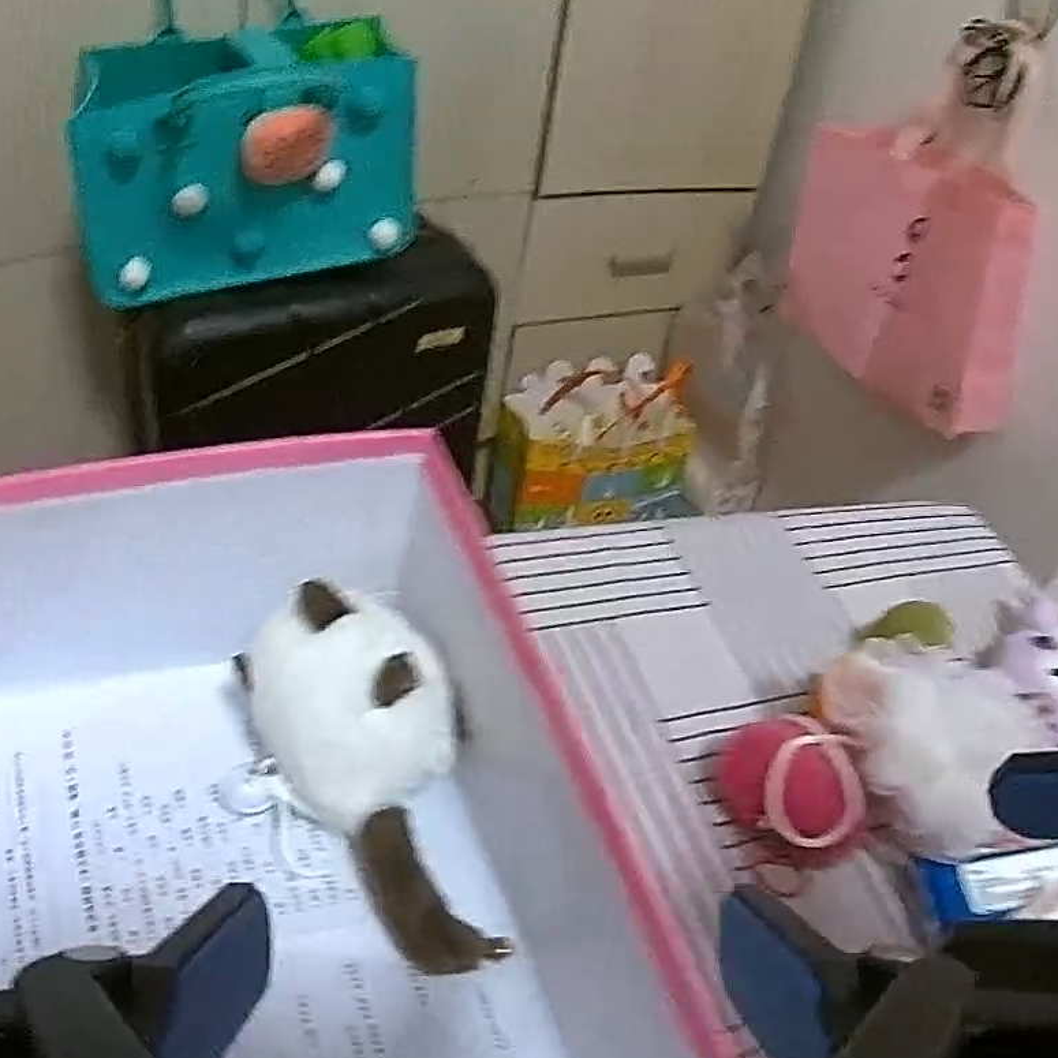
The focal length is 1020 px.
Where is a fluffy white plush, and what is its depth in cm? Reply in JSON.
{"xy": [347, 755], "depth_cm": 32.8}
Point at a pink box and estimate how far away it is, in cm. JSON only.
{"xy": [36, 701], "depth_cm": 37.0}
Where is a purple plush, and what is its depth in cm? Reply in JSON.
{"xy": [1036, 651], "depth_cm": 43.2}
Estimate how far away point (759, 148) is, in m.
1.144
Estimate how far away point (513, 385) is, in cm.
130.0
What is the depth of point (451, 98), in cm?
94.5
